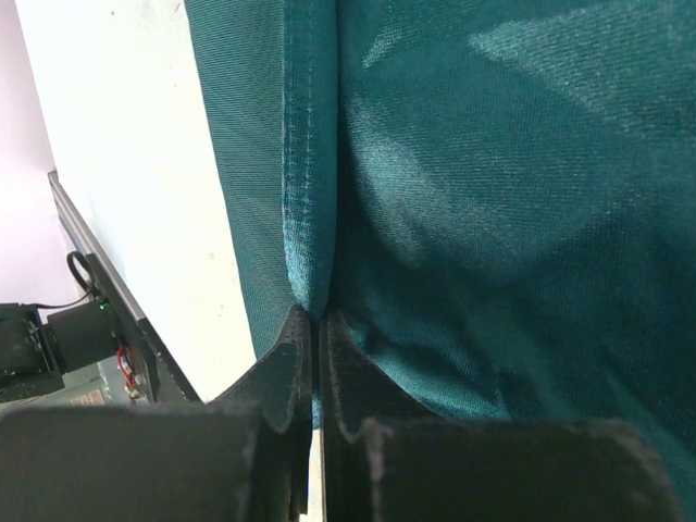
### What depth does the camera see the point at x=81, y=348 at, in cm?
Looks like 44.7 cm.

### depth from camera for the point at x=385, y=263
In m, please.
I'd say 0.138 m.

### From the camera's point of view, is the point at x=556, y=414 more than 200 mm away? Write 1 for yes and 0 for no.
0

